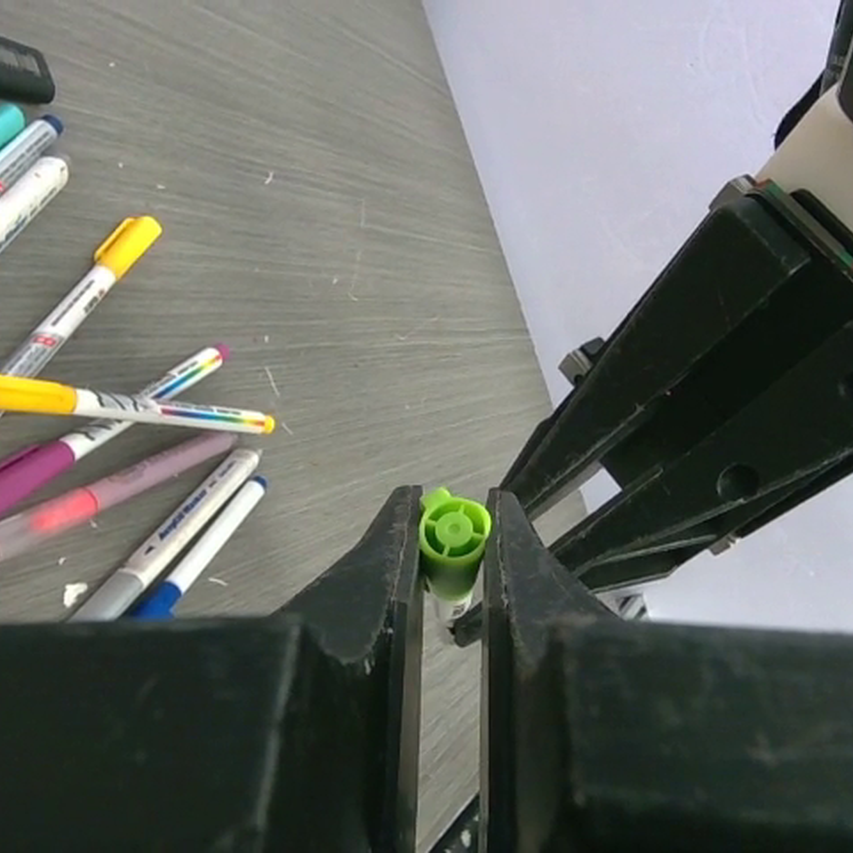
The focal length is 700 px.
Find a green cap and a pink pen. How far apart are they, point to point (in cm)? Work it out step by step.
Green cap: pixel (454, 528), depth ~ 12.0 cm
Pink pen: pixel (16, 534), depth ~ 23.5 cm
Difference across the image ~ 15.0 cm
Depth difference = 23.5 - 12.0 = 11.5 cm
Total distance = sqrt(difference across the image**2 + depth difference**2) = sqrt(15.0**2 + 11.5**2) = 18.9 cm
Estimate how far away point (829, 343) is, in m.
0.144
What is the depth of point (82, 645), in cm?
3.4
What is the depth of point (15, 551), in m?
0.233
